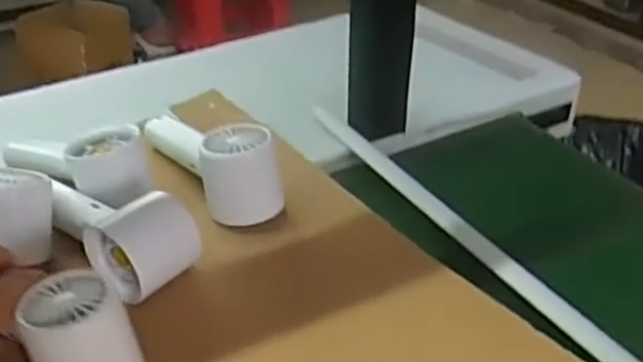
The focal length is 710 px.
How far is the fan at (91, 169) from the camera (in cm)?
55.2
